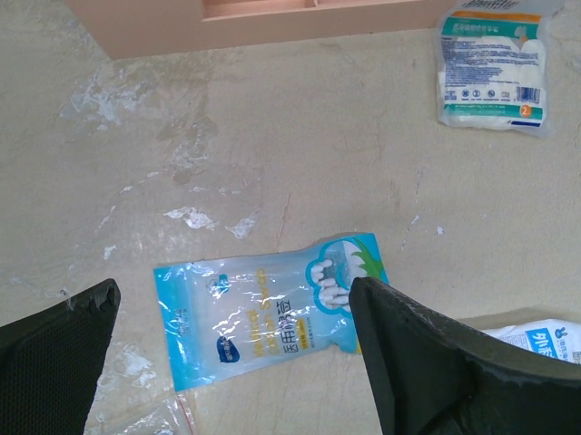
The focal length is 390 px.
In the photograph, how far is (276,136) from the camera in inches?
12.25

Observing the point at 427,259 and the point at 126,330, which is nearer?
the point at 126,330

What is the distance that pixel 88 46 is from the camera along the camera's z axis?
11.84 inches

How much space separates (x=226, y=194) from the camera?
305 millimetres

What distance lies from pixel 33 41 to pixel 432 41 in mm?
323

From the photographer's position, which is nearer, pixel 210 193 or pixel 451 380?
pixel 451 380

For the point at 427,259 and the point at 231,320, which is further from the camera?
the point at 427,259

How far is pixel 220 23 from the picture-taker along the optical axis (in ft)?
0.913

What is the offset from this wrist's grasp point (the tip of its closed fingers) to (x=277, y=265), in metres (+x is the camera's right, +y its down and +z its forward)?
(0.008, 0.010, 0.149)

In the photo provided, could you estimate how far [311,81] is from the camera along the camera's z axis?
0.316 meters

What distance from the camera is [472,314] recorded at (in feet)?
1.045

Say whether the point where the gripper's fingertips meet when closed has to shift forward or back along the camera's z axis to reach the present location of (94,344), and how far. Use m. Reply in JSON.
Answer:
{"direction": "back", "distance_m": 0.025}

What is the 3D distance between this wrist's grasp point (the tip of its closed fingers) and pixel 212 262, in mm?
156

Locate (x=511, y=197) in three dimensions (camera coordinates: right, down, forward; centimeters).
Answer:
(17.8, -1.6, 32.6)

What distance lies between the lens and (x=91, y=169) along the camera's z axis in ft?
0.971

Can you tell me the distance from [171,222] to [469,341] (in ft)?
0.820

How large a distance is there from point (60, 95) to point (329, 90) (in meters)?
0.215

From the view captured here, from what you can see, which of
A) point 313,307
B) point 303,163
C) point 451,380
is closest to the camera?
point 451,380

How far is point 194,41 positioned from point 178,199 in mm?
123

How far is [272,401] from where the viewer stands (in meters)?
0.300

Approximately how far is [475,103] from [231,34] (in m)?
0.196

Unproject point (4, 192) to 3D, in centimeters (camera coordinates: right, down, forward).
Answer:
(-22.5, -2.0, 28.9)

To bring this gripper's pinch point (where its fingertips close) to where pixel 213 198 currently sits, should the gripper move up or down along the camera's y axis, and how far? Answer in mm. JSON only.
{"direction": "up", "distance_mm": 42}

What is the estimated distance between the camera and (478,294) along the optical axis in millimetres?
320

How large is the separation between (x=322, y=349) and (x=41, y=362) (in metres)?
0.236

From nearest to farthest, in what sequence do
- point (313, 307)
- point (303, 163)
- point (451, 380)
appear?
1. point (451, 380)
2. point (313, 307)
3. point (303, 163)

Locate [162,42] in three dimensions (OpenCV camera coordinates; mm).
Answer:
(-97, -133, 289)
